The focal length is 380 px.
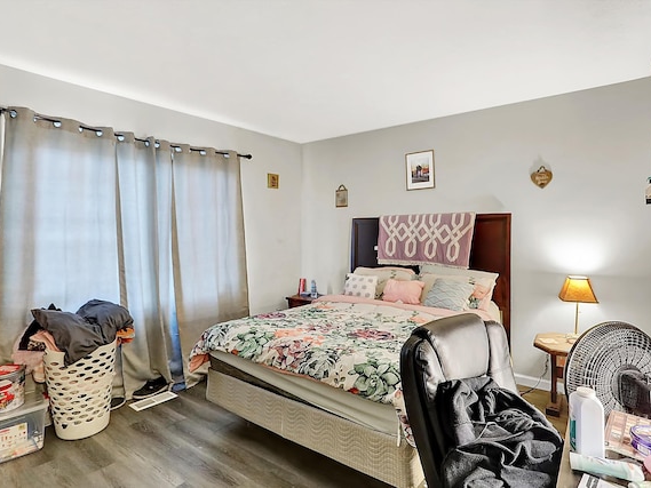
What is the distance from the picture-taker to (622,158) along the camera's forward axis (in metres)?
2.98

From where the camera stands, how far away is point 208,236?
3.75 metres

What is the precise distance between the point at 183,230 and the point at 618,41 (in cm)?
349

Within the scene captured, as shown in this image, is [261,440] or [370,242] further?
[370,242]

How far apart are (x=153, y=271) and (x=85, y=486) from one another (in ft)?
5.63

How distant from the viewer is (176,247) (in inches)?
137

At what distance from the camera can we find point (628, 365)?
1122mm

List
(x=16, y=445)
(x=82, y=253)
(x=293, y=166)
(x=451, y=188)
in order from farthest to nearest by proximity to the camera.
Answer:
1. (x=293, y=166)
2. (x=451, y=188)
3. (x=82, y=253)
4. (x=16, y=445)

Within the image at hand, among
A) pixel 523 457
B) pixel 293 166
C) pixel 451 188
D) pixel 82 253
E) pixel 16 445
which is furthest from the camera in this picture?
pixel 293 166

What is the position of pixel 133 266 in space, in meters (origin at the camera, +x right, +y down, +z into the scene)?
(-1.62, 0.19, 3.20)

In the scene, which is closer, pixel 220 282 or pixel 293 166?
pixel 220 282

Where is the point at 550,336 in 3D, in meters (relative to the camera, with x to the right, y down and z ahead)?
(1.79, 0.74, 3.10)

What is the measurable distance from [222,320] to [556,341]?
2.95 m

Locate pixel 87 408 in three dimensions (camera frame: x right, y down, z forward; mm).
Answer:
(-1600, 1106, 2544)

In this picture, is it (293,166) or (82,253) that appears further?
(293,166)

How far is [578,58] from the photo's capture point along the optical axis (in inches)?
101

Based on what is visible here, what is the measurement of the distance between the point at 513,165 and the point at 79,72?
3.56 m

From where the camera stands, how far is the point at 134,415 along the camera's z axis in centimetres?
286

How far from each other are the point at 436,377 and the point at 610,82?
310 centimetres

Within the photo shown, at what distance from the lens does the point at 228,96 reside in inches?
126

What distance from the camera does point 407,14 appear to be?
6.61 ft

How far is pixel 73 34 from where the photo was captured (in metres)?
2.19

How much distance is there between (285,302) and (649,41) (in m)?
3.90
